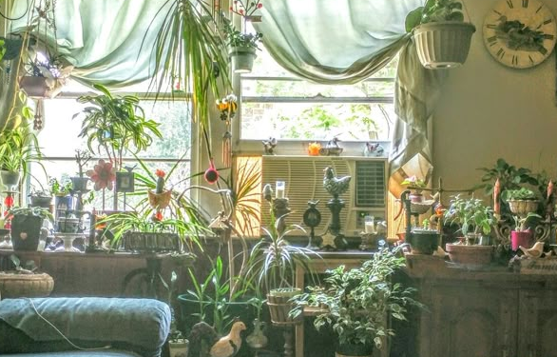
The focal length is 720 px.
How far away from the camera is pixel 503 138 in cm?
405

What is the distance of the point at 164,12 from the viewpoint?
4.10 meters

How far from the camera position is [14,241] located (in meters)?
3.65

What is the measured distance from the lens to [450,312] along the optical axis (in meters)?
3.45

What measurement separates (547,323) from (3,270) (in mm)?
2681

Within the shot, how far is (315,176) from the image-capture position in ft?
13.1

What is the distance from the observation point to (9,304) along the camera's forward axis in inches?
113

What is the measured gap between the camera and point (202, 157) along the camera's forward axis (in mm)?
4148

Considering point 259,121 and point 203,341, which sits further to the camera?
point 259,121

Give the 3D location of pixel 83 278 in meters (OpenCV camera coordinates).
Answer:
(-1.07, 0.55, 4.00)

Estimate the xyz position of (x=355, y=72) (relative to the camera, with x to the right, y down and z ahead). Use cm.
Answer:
(43, -59, 402)

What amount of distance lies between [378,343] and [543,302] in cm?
85

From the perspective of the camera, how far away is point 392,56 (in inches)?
158

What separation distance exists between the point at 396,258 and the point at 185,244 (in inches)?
42.8

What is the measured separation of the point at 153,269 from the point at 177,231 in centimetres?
23

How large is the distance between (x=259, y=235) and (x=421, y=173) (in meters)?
0.96

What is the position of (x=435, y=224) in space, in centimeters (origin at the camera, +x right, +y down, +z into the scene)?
(79, 23, 363)

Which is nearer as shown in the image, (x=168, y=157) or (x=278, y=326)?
(x=278, y=326)

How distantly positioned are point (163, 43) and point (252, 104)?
2.75 feet

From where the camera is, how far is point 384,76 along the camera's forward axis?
13.7 feet

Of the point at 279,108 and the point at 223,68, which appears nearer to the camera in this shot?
the point at 223,68
